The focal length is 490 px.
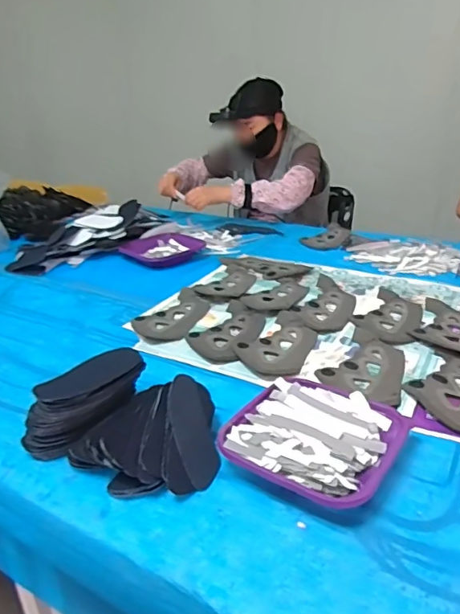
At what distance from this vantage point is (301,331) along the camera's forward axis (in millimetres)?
879

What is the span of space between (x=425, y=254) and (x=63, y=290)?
2.867 feet

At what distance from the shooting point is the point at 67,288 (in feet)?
3.779

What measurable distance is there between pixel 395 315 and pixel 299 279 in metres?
0.267

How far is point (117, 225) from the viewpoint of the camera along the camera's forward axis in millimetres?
1298

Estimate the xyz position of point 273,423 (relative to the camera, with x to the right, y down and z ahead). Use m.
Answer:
(0.052, 0.138, 0.586)

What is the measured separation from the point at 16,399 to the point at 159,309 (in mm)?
348

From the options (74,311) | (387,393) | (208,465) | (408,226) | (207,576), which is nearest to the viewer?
(207,576)

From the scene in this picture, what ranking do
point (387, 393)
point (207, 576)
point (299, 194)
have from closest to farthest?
point (207, 576) → point (387, 393) → point (299, 194)

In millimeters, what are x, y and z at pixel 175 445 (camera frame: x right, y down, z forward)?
(-62, 158, 563)

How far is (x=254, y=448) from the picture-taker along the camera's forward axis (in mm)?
544

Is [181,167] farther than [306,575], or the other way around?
[181,167]

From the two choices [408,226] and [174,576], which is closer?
[174,576]

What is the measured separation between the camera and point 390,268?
3.872 feet

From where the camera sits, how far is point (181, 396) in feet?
2.018

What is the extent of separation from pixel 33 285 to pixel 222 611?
3.058 feet

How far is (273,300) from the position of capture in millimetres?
994

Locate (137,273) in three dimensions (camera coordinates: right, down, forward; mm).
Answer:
(-225, -81, 1204)

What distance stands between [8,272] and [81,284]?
216 millimetres

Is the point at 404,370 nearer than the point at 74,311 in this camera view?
Yes

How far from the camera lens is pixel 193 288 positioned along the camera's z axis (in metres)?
1.069

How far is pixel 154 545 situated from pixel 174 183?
138.0cm

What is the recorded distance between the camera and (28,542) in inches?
22.30
